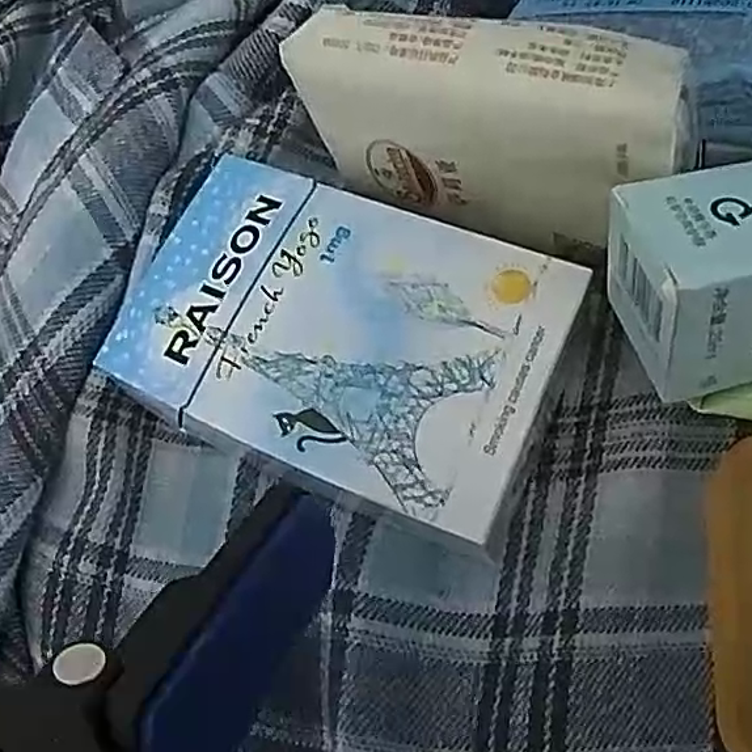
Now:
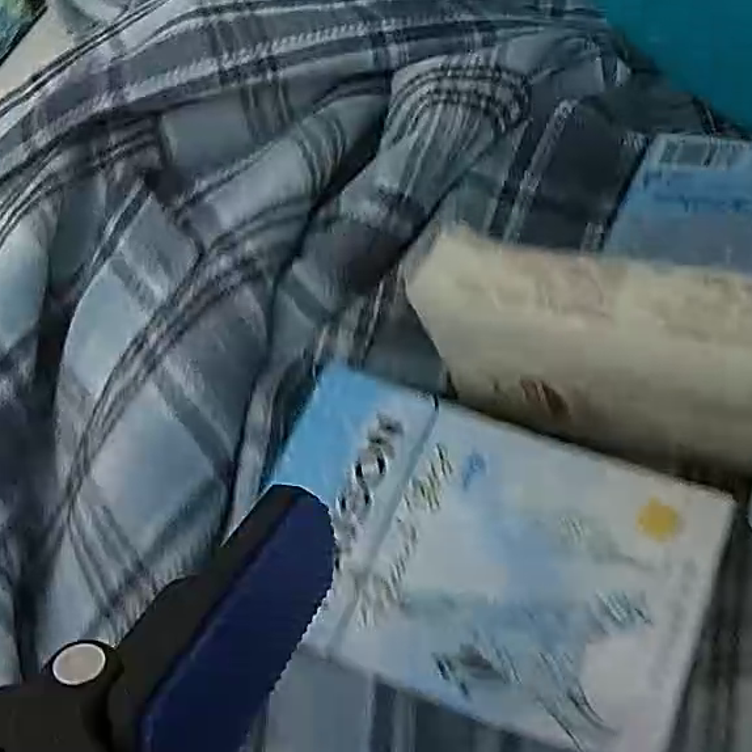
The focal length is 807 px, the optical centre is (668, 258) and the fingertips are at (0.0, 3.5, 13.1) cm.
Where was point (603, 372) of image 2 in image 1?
[456, 127]
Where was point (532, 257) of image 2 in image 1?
[393, 17]
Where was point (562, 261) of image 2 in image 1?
[420, 18]
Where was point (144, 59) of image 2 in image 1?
out of view
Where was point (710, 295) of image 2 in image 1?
[554, 41]
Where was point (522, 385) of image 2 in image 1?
[390, 157]
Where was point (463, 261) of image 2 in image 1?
[329, 23]
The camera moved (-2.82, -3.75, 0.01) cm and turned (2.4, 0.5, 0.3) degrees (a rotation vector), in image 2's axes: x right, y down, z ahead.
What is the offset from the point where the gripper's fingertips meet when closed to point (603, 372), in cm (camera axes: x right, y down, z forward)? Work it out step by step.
Match in image 1: (456, 127)
Lens distortion: small
With the camera's turn undone = (456, 127) rotated by (-2.4, -0.5, -0.3) degrees = (449, 162)
Disparity in y = 162 − 372 = -210 px
Pixels from centre = 162 − 258 = -96 px
Depth = (focal length × move down − pixels from centre × move ahead) / disparity = (807 × (-3.75) − (-96) × 0.01) / (-210) = (-3026.25 − (-0.96)) / (-210) = -3025.29 / (-210) = 14.4 cm
Right of the camera = (x − centre x) × depth / focal length = (603 − 668) × 14.4 / 807 = -1.2 cm
Down from the camera = (y − centre y) × depth / focal length = (372 − 258) × 14.4 / 807 = 2.0 cm
From the fingertips = (right, down, depth) − fingertips = (-1.2, 2.0, 14.4) − (0.0, 3.5, 13.1) = (-1.2, -1.5, 1.3) cm
Between the fingers? no
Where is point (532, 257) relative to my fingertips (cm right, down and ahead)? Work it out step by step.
Match in image 1: (393, 17)
Lens distortion: too large to triangulate
Depth by eye ≈ 13.8 cm
Right of the camera = (x − centre x) × depth / focal length = (532 − 668) × 13.8 / 807 = -2.3 cm
Down from the camera = (y − centre y) × depth / focal length = (257 − 258) × 13.8 / 807 = 0.0 cm
From the fingertips = (right, down, depth) − fingertips = (-2.3, 0.0, 13.8) − (0.0, 3.5, 13.1) = (-2.3, -3.5, 0.7) cm
Between the fingers? no
